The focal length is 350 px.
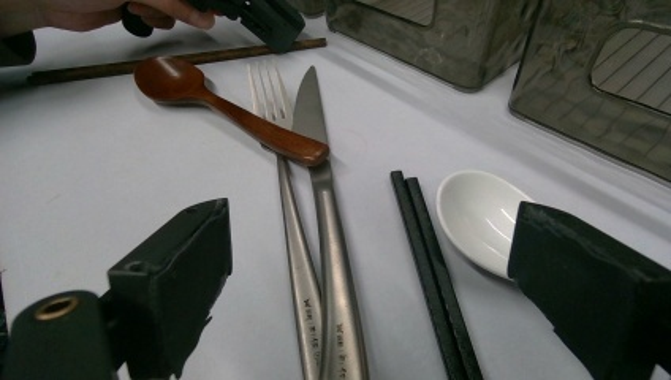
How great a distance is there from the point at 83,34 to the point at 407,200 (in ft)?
1.26

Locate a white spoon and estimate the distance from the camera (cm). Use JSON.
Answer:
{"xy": [478, 211], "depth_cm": 14.3}

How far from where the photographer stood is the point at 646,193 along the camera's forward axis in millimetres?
152

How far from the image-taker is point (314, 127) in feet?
0.67

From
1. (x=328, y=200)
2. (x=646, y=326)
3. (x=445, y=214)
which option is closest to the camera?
(x=646, y=326)

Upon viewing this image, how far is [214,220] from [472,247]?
98 mm

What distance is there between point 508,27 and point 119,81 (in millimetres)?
286

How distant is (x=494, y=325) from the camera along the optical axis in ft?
0.41

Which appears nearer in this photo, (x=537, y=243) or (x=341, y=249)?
(x=537, y=243)

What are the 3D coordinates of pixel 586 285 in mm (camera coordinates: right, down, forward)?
(49, 19, 66)

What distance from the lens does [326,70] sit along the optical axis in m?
0.25

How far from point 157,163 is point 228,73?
0.318 feet

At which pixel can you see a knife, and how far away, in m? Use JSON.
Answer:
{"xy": [322, 176], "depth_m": 0.178}

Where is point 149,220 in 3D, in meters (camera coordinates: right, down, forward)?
(-0.096, 0.016, 0.177)

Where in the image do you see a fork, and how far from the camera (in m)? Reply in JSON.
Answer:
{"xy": [287, 197], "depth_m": 0.171}

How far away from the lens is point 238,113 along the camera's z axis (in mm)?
206

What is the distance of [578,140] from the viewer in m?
0.17

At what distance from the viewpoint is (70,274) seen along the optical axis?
161 mm

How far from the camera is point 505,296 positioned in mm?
130

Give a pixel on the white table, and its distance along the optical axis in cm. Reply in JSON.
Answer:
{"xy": [125, 157], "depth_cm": 21.3}

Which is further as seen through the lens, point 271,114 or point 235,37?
point 235,37
